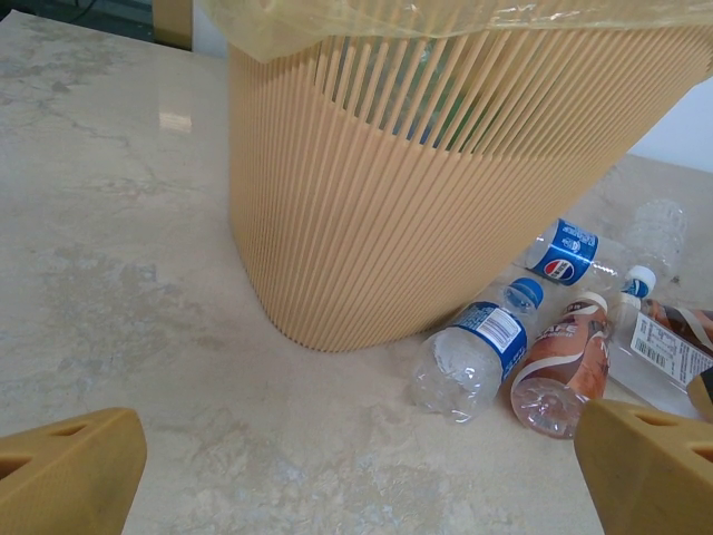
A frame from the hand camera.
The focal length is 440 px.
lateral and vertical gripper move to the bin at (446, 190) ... right 40 millimeters, up 17 millimeters
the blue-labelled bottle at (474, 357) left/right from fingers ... right 82 millimeters
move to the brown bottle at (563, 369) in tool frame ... right 147 millimeters, down 128 millimeters, forward 173 millimeters
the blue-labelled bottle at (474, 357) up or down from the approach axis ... down
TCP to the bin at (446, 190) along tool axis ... 120 millimeters
